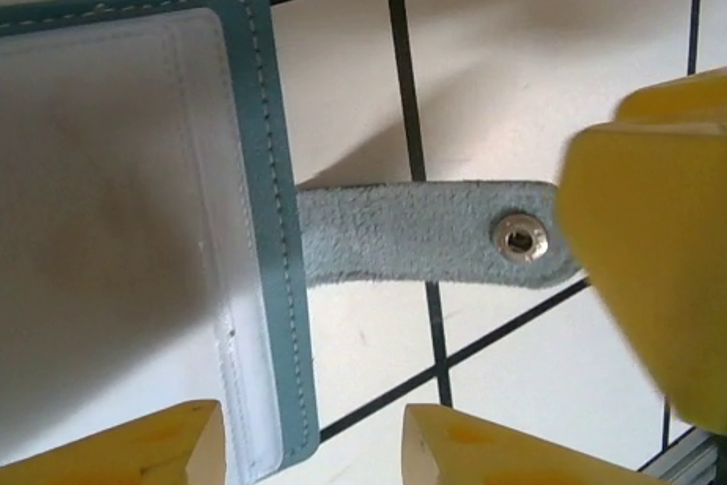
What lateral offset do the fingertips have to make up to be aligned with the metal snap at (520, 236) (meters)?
Right 0.037 meters.
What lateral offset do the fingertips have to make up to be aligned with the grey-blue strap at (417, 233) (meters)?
Right 0.021 meters.
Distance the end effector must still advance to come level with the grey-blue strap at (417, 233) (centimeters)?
3.8 centimeters.
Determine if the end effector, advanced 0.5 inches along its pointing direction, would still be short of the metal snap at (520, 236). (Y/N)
Y.
